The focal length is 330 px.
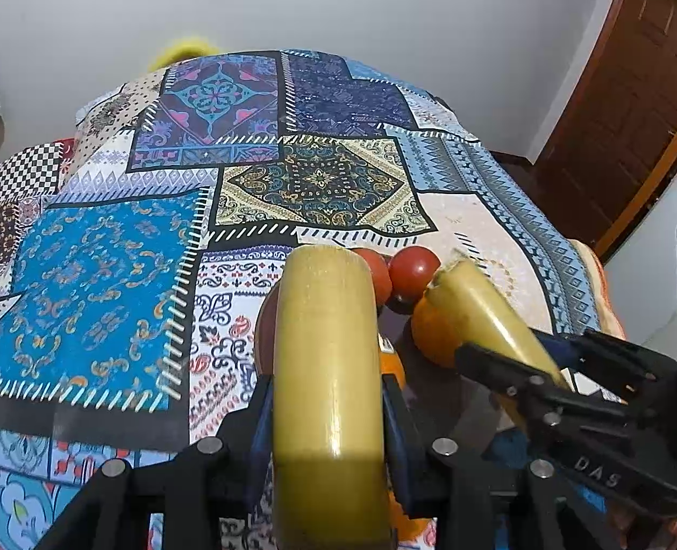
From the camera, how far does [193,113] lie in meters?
0.393

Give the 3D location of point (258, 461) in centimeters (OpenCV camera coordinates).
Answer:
(-2.1, 4.8, 7.5)

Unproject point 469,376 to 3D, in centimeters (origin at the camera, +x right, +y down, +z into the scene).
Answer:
(6.7, 5.0, 15.3)

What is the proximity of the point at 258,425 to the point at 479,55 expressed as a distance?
1.816 m

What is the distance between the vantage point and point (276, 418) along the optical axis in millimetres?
92

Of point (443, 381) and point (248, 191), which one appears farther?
point (248, 191)

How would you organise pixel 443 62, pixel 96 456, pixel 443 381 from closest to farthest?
1. pixel 96 456
2. pixel 443 381
3. pixel 443 62

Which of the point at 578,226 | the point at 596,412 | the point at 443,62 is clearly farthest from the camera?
the point at 578,226

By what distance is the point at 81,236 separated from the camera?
0.290 metres

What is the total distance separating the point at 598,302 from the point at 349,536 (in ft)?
1.287

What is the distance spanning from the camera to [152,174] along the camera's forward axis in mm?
345

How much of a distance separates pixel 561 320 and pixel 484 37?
5.242ft

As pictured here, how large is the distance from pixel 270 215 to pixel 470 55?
159.1 cm

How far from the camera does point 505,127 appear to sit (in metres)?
1.720

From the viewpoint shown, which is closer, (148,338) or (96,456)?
(96,456)

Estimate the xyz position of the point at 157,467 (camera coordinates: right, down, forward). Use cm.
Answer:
(-4.6, 4.8, 6.5)

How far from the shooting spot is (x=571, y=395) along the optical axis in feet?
0.349

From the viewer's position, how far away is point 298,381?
0.306 feet

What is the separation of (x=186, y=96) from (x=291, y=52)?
24.7 centimetres

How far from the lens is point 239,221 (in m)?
0.307

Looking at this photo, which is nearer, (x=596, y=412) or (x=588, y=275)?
(x=596, y=412)

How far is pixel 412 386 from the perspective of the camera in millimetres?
227

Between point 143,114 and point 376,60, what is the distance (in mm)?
1207
